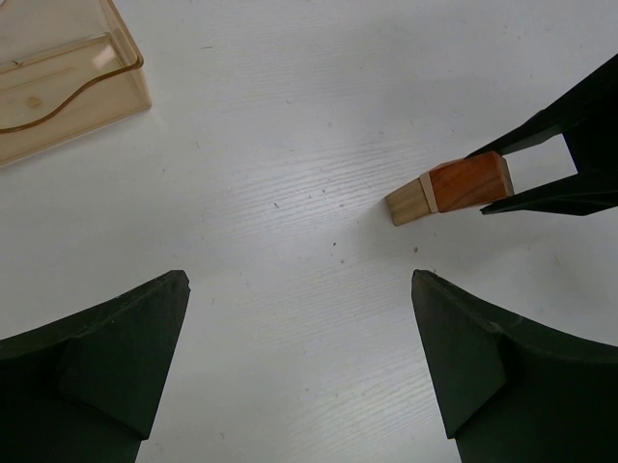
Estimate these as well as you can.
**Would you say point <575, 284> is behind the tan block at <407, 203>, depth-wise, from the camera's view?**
yes

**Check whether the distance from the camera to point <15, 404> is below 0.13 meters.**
yes

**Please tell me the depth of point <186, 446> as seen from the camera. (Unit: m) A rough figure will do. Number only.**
0.27

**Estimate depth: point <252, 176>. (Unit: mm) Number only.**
315

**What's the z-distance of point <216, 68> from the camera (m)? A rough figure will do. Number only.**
0.32

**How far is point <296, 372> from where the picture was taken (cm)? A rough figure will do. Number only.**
30

